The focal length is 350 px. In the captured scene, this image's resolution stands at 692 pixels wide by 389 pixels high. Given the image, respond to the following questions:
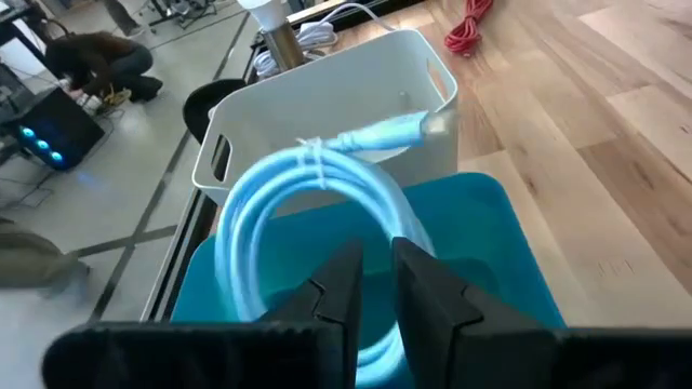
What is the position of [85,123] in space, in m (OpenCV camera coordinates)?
(-2.245, -0.632, 2.962)

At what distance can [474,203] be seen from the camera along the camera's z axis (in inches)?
7.86

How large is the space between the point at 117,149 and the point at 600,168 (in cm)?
337.8

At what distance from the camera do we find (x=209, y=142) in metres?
0.29

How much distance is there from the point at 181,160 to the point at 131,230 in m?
0.59

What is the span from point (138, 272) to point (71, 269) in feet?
1.72

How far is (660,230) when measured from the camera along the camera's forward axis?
0.670 feet

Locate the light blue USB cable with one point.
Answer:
(314, 200)

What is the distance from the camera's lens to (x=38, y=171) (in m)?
2.88

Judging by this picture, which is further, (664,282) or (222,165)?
(222,165)

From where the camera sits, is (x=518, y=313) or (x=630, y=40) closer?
(x=518, y=313)

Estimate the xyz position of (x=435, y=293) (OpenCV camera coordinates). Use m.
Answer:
(0.017, 0.019, 0.070)

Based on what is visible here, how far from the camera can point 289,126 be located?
1.138 ft

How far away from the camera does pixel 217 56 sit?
361.1cm

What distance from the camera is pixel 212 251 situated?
219mm

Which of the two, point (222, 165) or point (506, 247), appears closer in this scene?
point (506, 247)

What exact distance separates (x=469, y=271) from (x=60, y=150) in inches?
137.57

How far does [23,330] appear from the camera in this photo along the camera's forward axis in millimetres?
1735
